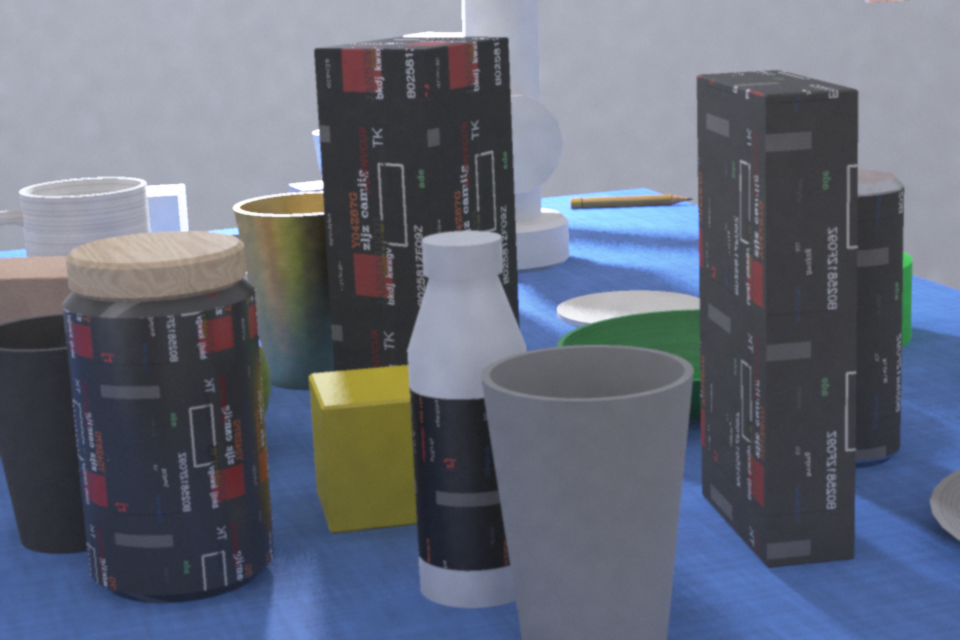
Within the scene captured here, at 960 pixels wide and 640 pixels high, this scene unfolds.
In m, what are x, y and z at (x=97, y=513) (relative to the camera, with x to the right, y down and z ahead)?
(-0.150, 0.076, 0.669)

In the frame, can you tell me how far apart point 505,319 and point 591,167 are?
3.523 meters

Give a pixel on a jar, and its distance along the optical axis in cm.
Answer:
[168, 414], 64.9 cm

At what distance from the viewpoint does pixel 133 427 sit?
0.650m

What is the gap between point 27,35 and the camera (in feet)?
12.751

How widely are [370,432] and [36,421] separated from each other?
0.139m

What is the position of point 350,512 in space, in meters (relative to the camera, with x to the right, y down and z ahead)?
(-0.056, 0.083, 0.739)

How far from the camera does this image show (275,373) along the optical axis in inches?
38.43

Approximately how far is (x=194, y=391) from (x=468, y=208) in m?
0.233

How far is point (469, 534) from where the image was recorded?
0.649 metres

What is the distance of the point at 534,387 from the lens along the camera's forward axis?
2.047 ft

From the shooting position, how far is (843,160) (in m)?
0.648

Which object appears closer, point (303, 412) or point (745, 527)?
point (745, 527)

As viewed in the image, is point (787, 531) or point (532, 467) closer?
point (532, 467)

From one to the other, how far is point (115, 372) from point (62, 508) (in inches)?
4.13

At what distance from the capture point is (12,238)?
156.82 inches

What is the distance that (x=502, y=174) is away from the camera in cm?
86.5

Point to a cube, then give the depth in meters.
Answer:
[363, 448], 0.734 meters

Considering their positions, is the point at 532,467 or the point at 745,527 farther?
the point at 745,527
